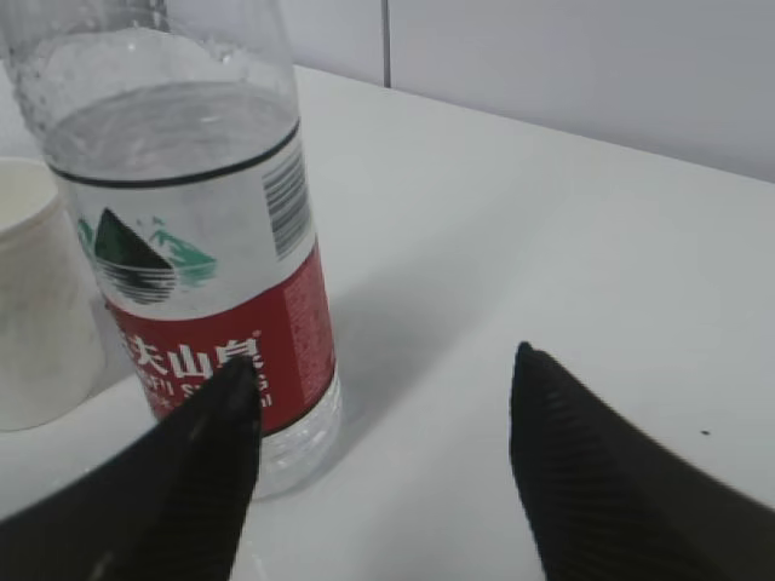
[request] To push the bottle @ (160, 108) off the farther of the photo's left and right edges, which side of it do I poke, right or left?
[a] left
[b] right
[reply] [a]
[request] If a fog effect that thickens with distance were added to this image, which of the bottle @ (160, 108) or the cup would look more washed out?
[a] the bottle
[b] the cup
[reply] [b]
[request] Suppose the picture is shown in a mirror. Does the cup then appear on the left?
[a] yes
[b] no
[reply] [b]
